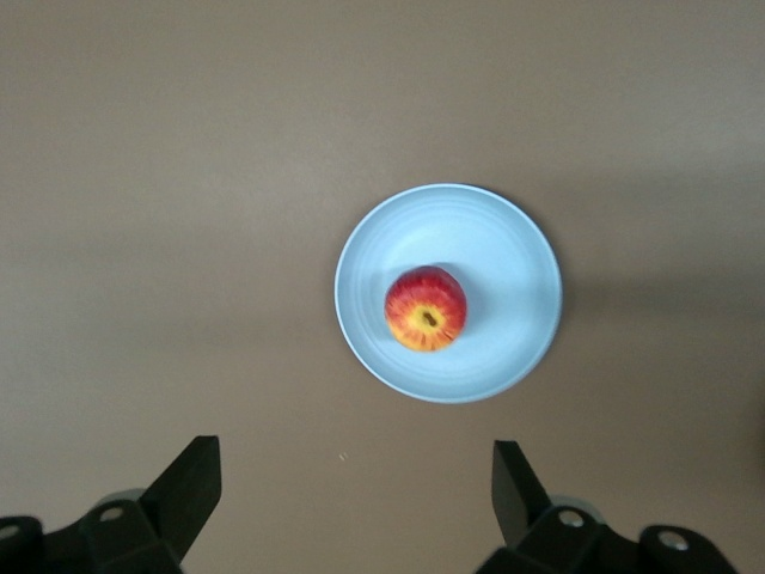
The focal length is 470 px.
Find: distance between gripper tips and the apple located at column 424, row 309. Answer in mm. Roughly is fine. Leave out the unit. 222
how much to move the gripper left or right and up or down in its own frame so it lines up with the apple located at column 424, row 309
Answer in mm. right 41, up 30
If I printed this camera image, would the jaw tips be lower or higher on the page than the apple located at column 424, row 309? lower
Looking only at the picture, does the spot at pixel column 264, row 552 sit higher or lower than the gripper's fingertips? lower
